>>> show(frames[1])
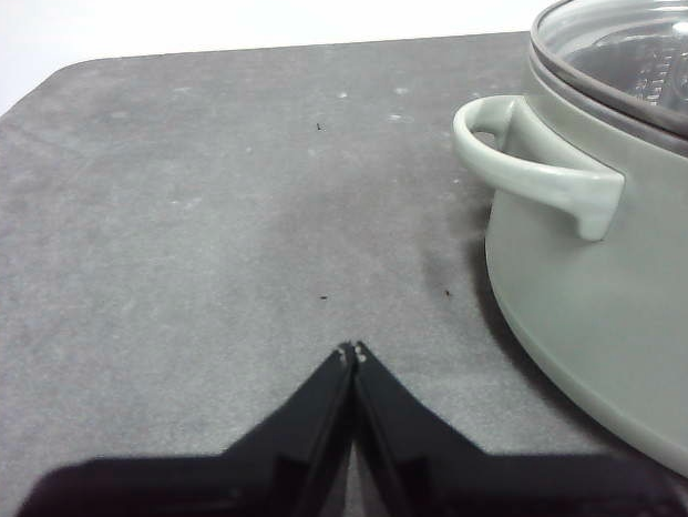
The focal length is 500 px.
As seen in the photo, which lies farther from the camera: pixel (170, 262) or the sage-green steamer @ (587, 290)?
Pixel (170, 262), by depth.
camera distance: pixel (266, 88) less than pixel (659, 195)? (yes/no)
no
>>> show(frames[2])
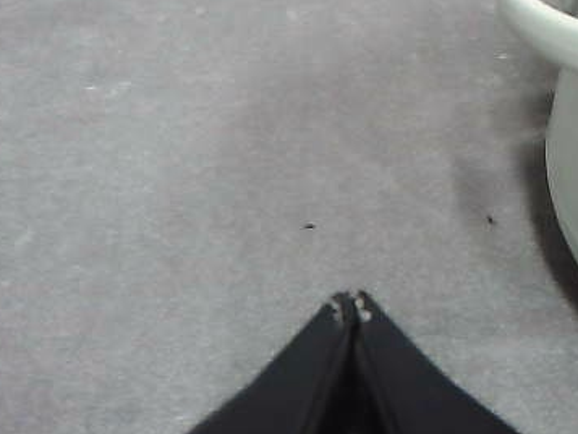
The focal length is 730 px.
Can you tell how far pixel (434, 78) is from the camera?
Somewhere near 37.7 cm.
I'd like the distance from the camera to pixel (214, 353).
The camera is 25.8 cm from pixel (214, 353).
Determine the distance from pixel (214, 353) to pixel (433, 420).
~17.8 cm
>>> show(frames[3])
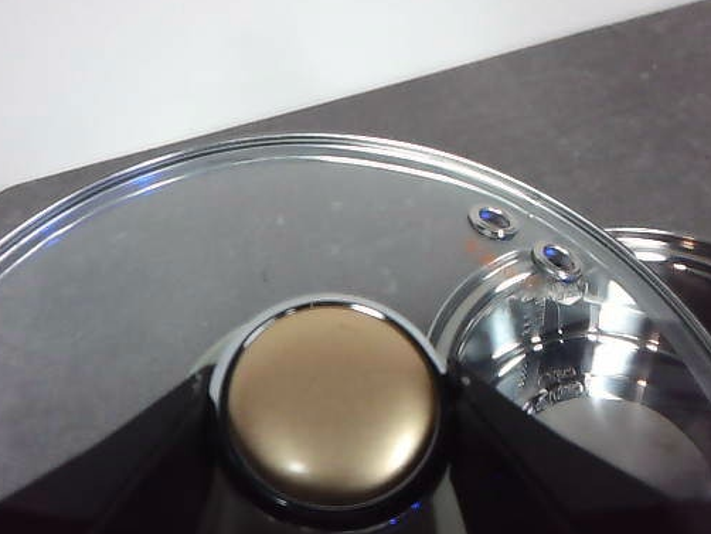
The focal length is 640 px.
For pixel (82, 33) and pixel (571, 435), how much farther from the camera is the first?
It's 43.9 cm deeper.
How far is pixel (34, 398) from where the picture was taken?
That's 34.8 cm.
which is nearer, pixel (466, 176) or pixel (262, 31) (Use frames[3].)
Closer: pixel (466, 176)
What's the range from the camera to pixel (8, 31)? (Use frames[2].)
I'd estimate 46.0 cm.
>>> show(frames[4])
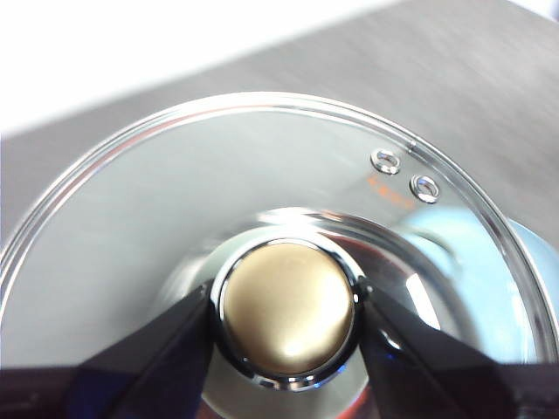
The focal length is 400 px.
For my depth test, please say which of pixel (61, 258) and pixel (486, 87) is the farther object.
Probably pixel (486, 87).
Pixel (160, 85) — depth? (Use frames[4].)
The depth is 73.0 cm.
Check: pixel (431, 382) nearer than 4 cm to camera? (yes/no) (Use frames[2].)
no
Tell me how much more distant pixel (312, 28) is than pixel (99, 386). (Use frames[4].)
Looks like 78.8 cm.
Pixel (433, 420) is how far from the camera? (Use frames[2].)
It's roughly 8.6 cm from the lens.
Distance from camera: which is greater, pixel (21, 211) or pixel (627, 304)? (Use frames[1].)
Pixel (21, 211) is further.
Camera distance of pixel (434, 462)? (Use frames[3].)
It's 10.6 cm away.
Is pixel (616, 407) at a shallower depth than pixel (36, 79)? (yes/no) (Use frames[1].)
yes
